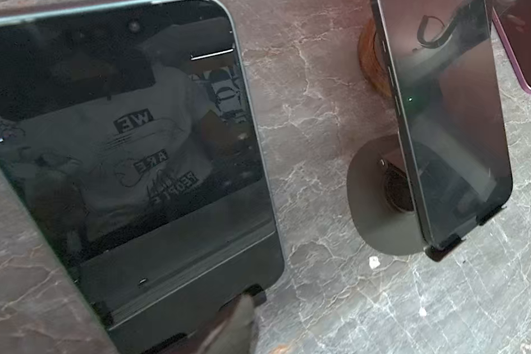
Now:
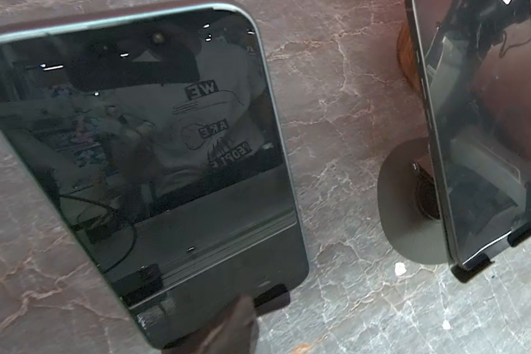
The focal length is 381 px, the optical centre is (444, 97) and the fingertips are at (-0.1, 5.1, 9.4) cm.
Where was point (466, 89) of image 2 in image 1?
[430, 78]
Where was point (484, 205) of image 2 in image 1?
[453, 186]
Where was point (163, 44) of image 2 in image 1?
[141, 34]
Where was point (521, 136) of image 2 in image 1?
[482, 122]
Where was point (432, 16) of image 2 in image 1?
[394, 10]
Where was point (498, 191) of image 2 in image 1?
[463, 177]
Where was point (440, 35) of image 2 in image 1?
[403, 28]
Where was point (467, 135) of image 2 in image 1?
[434, 120]
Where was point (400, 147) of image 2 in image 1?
[367, 145]
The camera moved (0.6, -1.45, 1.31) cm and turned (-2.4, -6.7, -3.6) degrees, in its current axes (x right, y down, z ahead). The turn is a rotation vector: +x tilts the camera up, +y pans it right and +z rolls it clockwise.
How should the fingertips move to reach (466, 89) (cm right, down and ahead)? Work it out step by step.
In image 1: (430, 78)
Lens distortion: small
Corrected for the turn = (430, 78) rotated by (2.4, 6.7, 3.6) degrees = (476, 62)
Parallax in y = 62 - 89 = -27 px
Pixels from centre = 62 - 97 = -35 px
Depth = (focal length * move down - pixels from centre * move ahead) / parallax = (381 * (-1.45) - (-35) * 1.31) / (-27) = (-552.45 - (-45.85)) / (-27) = -506.6 / (-27) = 18.8 cm
Right of the camera = (x - centre x) * depth / focal length = (466 - 444) * 18.8 / 381 = 1.1 cm
Down from the camera = (y - centre y) * depth / focal length = (89 - 97) * 18.8 / 381 = -0.4 cm
From the fingertips = (right, down, depth) - fingertips = (1.1, -0.4, 18.8) - (-0.1, 5.1, 9.4) = (1.2, -5.5, 9.4) cm
Between the fingers? no
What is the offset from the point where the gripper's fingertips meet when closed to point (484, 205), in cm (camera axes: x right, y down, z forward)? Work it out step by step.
In image 1: (453, 186)
Lens distortion: small
Corrected for the turn = (453, 186) rotated by (2.4, 6.7, 3.6) degrees = (492, 172)
Parallax in y = 172 - 205 = -33 px
Pixels from centre = 172 - 97 = 75 px
Depth = (focal length * move down - pixels from centre * move ahead) / parallax = (381 * (-1.45) - 75 * 1.31) / (-33) = (-552.45 - 98.25) / (-33) = -650.7 / (-33) = 19.7 cm
Right of the camera ~ 2.1 cm
Down from the camera ~ 5.2 cm
From the fingertips = (right, down, depth) - fingertips = (2.1, 5.2, 19.7) - (-0.1, 5.1, 9.4) = (2.2, 0.1, 10.3) cm
Between the fingers? no
